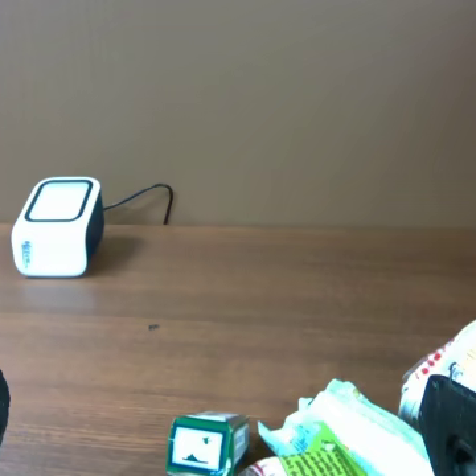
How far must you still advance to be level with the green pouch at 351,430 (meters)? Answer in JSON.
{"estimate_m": 0.115}
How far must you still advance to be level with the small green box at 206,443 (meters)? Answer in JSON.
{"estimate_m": 0.075}
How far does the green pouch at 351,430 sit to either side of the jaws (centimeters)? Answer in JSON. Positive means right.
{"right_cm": 8.2}
